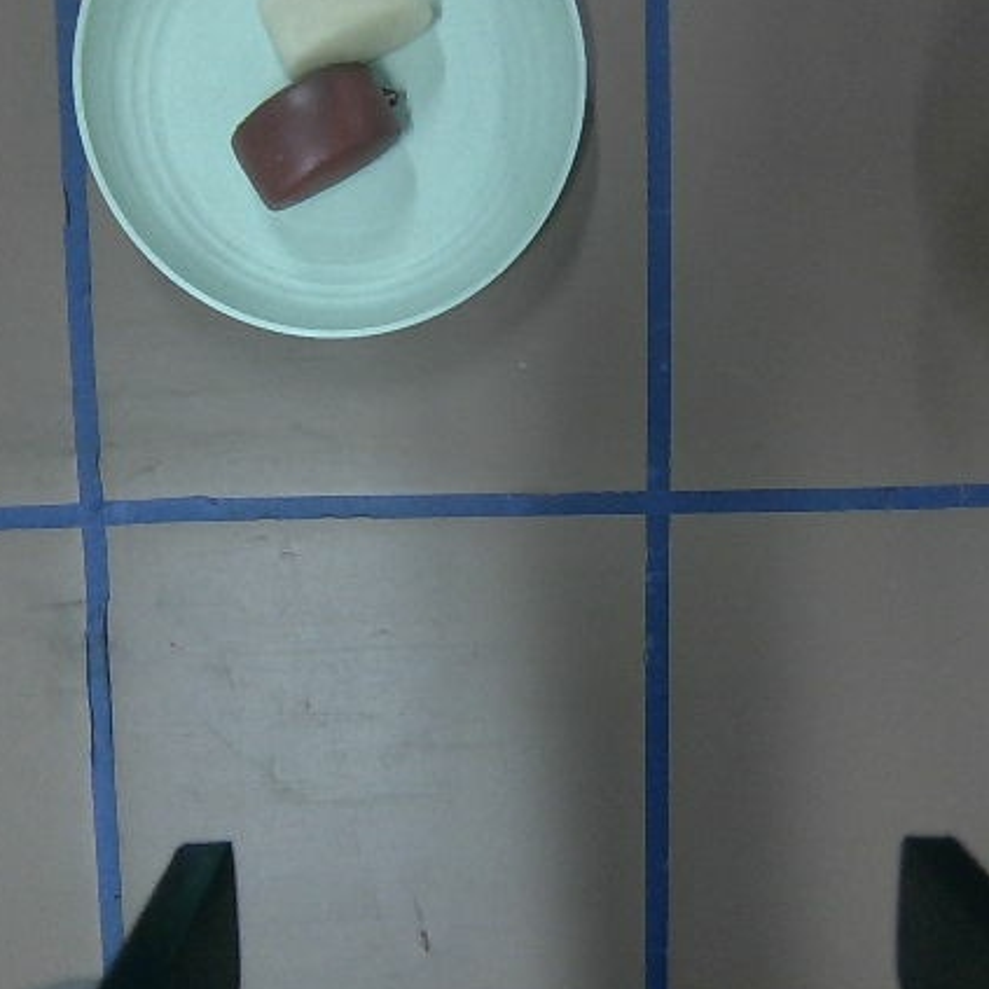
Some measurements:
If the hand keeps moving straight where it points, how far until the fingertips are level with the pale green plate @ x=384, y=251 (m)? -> 0.302 meters
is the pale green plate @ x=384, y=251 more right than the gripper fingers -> no
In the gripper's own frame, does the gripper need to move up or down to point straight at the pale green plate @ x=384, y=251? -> up
